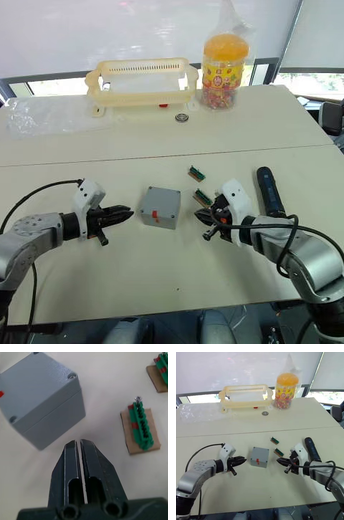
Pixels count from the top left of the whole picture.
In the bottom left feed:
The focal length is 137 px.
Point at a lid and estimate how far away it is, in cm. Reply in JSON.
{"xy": [33, 383], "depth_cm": 11.9}
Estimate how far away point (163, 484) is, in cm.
11.5
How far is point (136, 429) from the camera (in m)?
0.131
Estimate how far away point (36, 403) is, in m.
0.106
